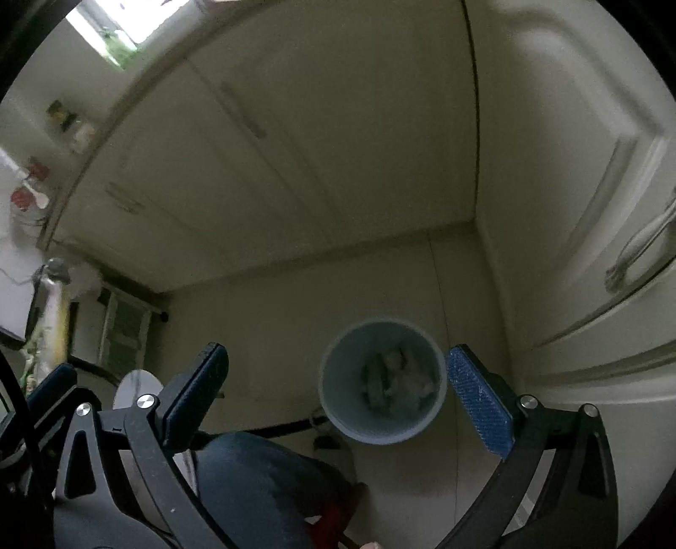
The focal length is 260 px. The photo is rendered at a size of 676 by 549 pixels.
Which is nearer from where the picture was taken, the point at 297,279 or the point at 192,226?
the point at 192,226

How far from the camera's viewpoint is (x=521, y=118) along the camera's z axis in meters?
0.235

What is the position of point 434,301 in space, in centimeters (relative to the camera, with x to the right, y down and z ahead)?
(26.1, 7.7, 64.1)

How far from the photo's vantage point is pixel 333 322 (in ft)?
2.383

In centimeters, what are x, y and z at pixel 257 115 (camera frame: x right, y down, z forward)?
(-13.6, -27.7, 38.8)

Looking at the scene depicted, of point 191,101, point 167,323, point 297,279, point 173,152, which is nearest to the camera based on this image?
point 191,101

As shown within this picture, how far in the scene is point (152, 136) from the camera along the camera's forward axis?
14.89 inches

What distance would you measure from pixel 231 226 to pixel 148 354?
0.876m

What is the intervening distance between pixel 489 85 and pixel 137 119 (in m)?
0.626

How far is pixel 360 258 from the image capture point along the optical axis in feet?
2.527

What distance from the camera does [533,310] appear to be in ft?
1.196

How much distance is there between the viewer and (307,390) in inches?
26.66

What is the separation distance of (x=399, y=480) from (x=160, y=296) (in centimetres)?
129.7

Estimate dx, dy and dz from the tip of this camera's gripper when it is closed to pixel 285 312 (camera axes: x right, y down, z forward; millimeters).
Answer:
(-155, 90, 669)

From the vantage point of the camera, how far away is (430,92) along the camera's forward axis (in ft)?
1.139

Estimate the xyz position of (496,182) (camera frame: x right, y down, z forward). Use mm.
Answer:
(316, -175, 415)

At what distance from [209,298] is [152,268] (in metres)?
0.273

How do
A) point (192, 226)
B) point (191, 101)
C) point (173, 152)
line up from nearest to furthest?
point (191, 101) → point (173, 152) → point (192, 226)

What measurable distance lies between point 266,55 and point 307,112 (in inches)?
5.19

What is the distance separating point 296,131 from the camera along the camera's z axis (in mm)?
426

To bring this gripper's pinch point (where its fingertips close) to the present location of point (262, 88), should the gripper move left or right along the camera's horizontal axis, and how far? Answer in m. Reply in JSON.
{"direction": "left", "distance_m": 0.120}

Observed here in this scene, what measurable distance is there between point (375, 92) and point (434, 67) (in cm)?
11.3

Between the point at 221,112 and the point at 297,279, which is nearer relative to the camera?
the point at 221,112

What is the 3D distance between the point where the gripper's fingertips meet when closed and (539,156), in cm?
33.7

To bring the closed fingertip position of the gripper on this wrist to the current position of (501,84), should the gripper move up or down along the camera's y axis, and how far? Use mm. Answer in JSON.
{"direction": "up", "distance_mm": 301}

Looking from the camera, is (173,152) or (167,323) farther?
(167,323)

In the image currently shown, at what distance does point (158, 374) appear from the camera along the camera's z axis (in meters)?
0.939
